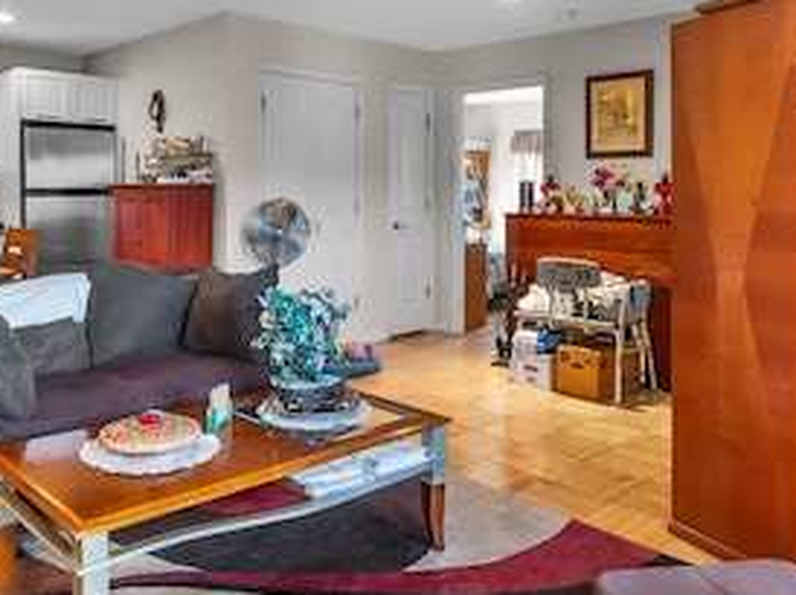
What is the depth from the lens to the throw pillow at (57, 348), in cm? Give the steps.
Edges: (16, 336), (85, 327)
Actual size across the view ~ 28.5 cm
Apparent size = sqrt((85 - 16)**2 + (336 - 327)**2) = 70 px
Focal length ~ 740 px
Distance from the camera = focal length * actual size / apparent size = 740 * 28.5 / 70 = 301.3 cm
